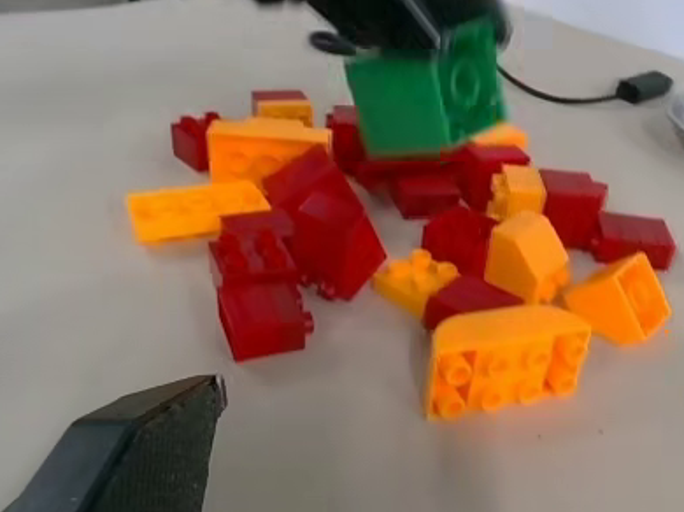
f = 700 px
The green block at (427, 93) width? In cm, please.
The green block at (427, 93): about 3.1 cm.
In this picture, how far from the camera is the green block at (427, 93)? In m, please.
It's roughly 0.205 m from the lens.
